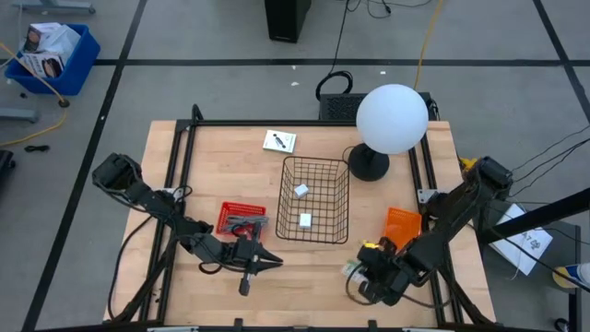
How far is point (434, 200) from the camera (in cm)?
89.3
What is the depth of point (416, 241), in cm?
65.8
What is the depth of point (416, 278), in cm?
64.8
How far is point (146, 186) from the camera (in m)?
0.673
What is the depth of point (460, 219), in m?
0.627
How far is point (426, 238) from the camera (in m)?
0.639
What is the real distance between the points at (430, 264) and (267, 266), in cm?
37.9
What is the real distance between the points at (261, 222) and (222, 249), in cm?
11.8
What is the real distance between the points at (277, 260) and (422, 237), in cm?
35.4
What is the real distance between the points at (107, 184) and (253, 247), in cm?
37.8
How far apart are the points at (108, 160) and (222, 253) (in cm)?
34.7
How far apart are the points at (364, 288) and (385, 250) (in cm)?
13.1
